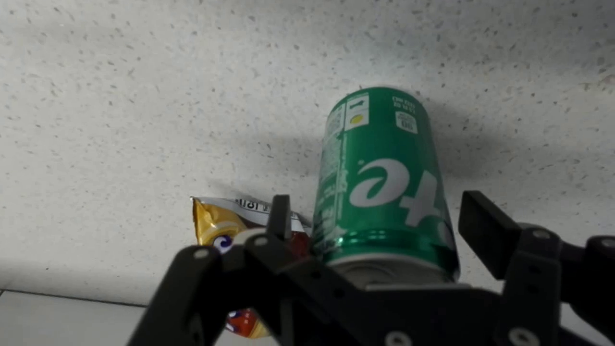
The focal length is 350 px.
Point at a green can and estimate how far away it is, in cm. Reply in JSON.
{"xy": [383, 239], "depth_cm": 12.3}
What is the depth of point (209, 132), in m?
0.220
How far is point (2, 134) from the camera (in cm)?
24.2
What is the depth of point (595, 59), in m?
0.162
